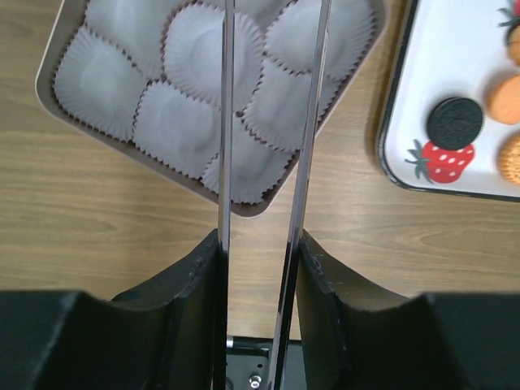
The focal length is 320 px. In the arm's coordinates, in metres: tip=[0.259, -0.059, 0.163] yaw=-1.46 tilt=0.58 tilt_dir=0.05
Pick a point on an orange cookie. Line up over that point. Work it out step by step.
Orange cookie: pixel (504, 99)
Where the gripper would land: (255, 175)
Gap right in the picture ≈ 0.210 m
Gap up in the picture ≈ 0.059 m
Picture right, in the arm's axes = (cos(yaw), sin(yaw)) = (cos(-1.46), sin(-1.46)) = (0.111, -0.994)
Picture up, in the arm's axes = (-sin(yaw), cos(yaw)) = (0.994, 0.111)
Move = gap right * picture right + gap up * picture up = 0.210 * (0.111, -0.994) + 0.059 * (0.994, 0.111) = (0.082, -0.202) m
New position = tip + move = (0.259, -0.059) + (0.082, -0.202) = (0.341, -0.261) m
Length of the move = sqrt(0.082^2 + (-0.202)^2) = 0.218 m
Lined up to begin with (within 0.02 m)? 0.218 >= 0.02, so no
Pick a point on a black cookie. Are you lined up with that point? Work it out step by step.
Black cookie: pixel (456, 121)
Where the gripper would land: (255, 175)
Gap right in the picture ≈ 0.174 m
Gap up in the picture ≈ 0.041 m
Picture right, in the arm's axes = (cos(yaw), sin(yaw)) = (cos(-1.46), sin(-1.46)) = (0.111, -0.994)
Picture up, in the arm's axes = (-sin(yaw), cos(yaw)) = (0.994, 0.111)
Move = gap right * picture right + gap up * picture up = 0.174 * (0.111, -0.994) + 0.041 * (0.994, 0.111) = (0.060, -0.168) m
New position = tip + move = (0.259, -0.059) + (0.060, -0.168) = (0.319, -0.227) m
Length of the move = sqrt(0.060^2 + (-0.168)^2) = 0.178 m
Lined up (within 0.02 m)? 0.178 >= 0.02, so no
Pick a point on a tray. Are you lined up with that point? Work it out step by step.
Tray: pixel (452, 54)
Where the gripper would land: (255, 175)
Gap right in the picture ≈ 0.168 m
Gap up in the picture ≈ 0.095 m
Picture right, in the arm's axes = (cos(yaw), sin(yaw)) = (cos(-1.46), sin(-1.46)) = (0.111, -0.994)
Picture up, in the arm's axes = (-sin(yaw), cos(yaw)) = (0.994, 0.111)
Move = gap right * picture right + gap up * picture up = 0.168 * (0.111, -0.994) + 0.095 * (0.994, 0.111) = (0.113, -0.156) m
New position = tip + move = (0.259, -0.059) + (0.113, -0.156) = (0.372, -0.215) m
Length of the move = sqrt(0.113^2 + (-0.156)^2) = 0.193 m
Lined up (within 0.02 m)? 0.193 >= 0.02, so no
